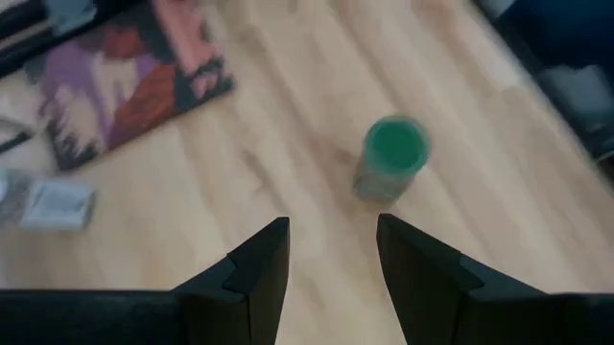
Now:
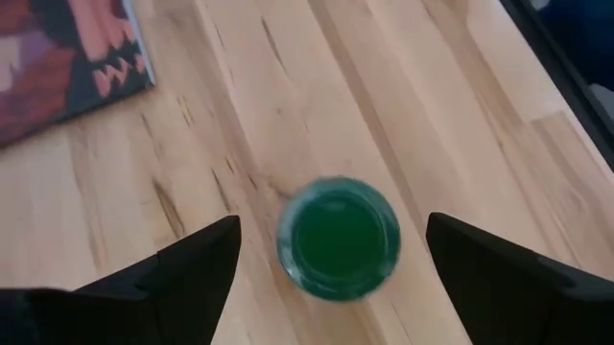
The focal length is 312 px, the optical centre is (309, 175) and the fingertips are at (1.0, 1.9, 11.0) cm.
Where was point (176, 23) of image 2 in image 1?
[243, 41]
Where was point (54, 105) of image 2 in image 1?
[165, 106]
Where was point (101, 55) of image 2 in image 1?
[195, 68]
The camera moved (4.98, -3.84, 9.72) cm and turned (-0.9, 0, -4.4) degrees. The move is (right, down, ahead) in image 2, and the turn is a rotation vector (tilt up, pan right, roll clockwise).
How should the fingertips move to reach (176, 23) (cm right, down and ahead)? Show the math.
Same point in image 1: (243, 41)
Lens distortion: small
Without the rotation = (243, 41) rotated by (0.9, 0, 4.4) degrees = (253, 30)
Shift in x = 253 - 176 = 77 px
Pixels from centre = 253 - 309 = -56 px
Depth = (focal length * move right - pixels from centre * move ahead) / shift = (312 * 4.98 - (-56) * 9.72) / 77 = (1553.76 - (-544.32)) / 77 = 2098.08 / 77 = 27.2 cm
Right of the camera: about -11.7 cm
Down from the camera: about -13.4 cm
Offset = (right, down, depth) - fingertips = (-11.7, -13.4, 27.2) - (1.0, 1.9, 11.0) = (-12.7, -15.3, 16.2) cm
Between the fingers? no
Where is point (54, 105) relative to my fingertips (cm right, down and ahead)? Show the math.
Same point in image 1: (165, 106)
Lens distortion: small
Without the rotation = (165, 106) rotated by (0.9, 0, 4.4) degrees = (170, 90)
Shift in x = 170 - 54 = 116 px
Pixels from centre = 170 - 309 = -139 px
Depth = (focal length * move right - pixels from centre * move ahead) / shift = (312 * 4.98 - (-139) * 9.72) / 116 = (1553.76 - (-1351.08)) / 116 = 2904.84 / 116 = 25.0 cm
Right of the camera: about -20.8 cm
Down from the camera: about -5.7 cm
Offset = (right, down, depth) - fingertips = (-20.8, -5.7, 25.0) - (1.0, 1.9, 11.0) = (-21.8, -7.6, 14.0) cm
Between the fingers? no
